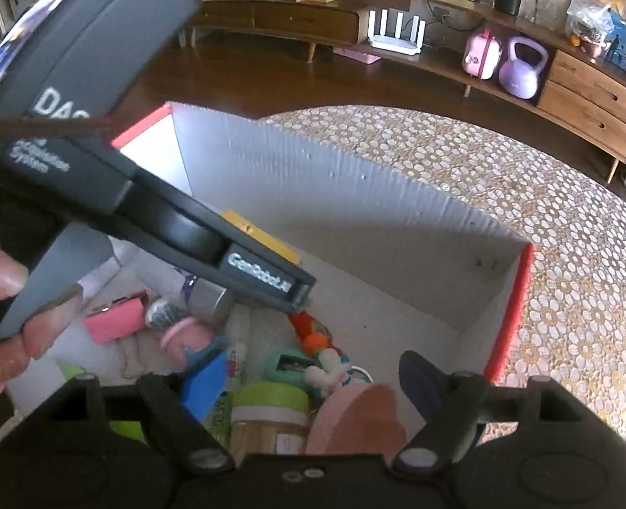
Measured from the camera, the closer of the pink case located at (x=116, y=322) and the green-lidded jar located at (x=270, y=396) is the green-lidded jar.
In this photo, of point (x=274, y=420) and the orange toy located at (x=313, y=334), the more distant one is the orange toy located at (x=313, y=334).
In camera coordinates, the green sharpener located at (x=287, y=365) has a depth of 9 inches.
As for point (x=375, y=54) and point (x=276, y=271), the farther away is point (x=375, y=54).
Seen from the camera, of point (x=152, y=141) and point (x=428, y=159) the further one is point (x=428, y=159).
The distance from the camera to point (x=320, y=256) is 11 inches.
